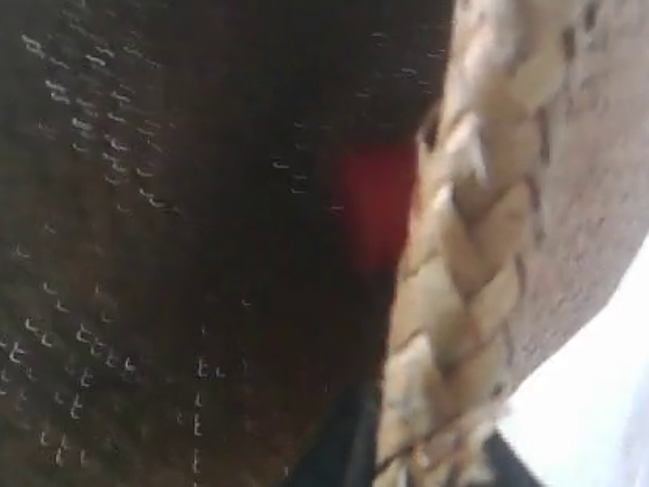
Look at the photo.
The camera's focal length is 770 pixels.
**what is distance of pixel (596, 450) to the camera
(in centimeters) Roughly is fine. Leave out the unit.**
35

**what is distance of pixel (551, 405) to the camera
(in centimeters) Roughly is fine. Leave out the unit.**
37

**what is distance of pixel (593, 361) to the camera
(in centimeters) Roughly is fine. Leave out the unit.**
38

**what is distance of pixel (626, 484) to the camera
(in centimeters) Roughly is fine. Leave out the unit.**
33

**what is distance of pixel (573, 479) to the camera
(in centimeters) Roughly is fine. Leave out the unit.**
34

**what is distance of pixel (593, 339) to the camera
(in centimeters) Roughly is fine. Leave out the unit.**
39

